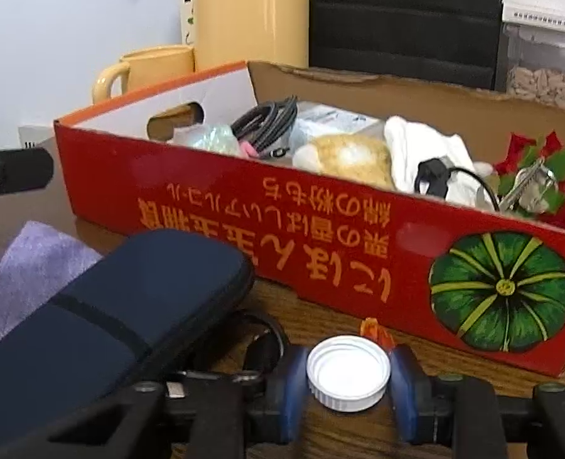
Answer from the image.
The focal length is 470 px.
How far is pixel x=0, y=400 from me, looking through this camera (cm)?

Roughly 13.2 cm from the viewpoint.

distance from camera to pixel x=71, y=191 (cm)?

30.9 cm from the camera.

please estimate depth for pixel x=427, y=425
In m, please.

Roughly 0.086 m.

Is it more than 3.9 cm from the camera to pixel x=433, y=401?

Yes.

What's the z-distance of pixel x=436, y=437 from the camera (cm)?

That's 8.7 cm.

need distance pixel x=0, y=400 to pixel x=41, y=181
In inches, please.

~3.9 in

